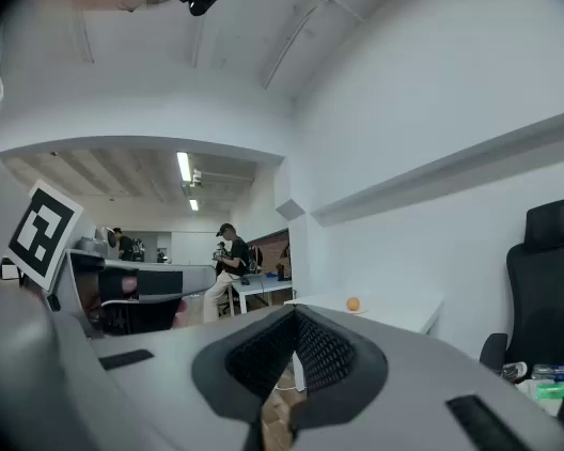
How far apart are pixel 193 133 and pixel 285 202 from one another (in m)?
1.167

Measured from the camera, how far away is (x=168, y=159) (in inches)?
131.74

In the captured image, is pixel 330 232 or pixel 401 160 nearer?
pixel 401 160

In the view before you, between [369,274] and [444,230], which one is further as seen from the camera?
[369,274]

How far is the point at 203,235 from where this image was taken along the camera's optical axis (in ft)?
19.662

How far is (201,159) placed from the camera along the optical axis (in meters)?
3.364

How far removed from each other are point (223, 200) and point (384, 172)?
548.8 cm

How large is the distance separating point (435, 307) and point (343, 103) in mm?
1618

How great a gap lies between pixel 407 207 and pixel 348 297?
28.69 inches

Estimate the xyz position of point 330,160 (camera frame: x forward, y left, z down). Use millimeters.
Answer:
(1312, -418, -570)

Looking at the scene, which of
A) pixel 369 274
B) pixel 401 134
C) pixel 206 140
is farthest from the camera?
pixel 206 140

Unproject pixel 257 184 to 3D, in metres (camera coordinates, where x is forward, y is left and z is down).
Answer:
(3.466, 0.532, -0.894)

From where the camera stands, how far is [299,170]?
5.504 ft

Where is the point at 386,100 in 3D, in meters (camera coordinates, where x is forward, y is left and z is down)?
(0.778, -0.670, -0.837)

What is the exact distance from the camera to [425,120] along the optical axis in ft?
1.891

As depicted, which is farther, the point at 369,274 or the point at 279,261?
the point at 279,261

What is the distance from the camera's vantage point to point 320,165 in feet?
4.712

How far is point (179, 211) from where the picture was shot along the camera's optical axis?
19.226 ft

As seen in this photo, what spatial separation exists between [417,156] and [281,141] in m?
1.434

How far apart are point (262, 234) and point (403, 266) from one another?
2.513m

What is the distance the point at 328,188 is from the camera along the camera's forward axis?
1.339m

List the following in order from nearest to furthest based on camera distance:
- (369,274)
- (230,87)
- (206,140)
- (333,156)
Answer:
(369,274) → (333,156) → (206,140) → (230,87)

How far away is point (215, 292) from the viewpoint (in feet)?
7.568
